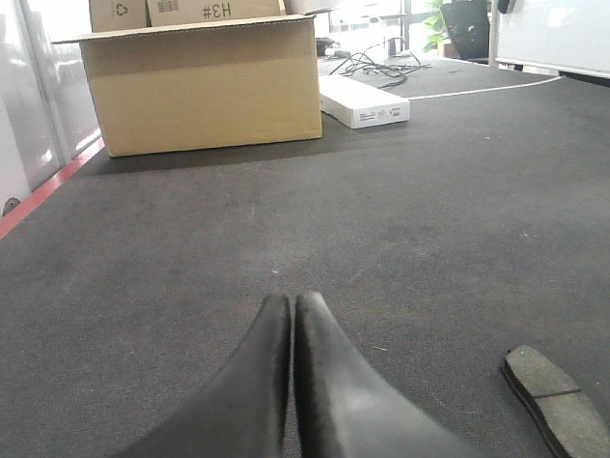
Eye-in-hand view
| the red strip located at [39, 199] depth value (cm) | 80.0 |
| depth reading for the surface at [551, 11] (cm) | 145.7 |
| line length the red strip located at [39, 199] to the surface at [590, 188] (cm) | 84.1 |
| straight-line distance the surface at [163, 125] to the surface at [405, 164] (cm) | 50.3 |
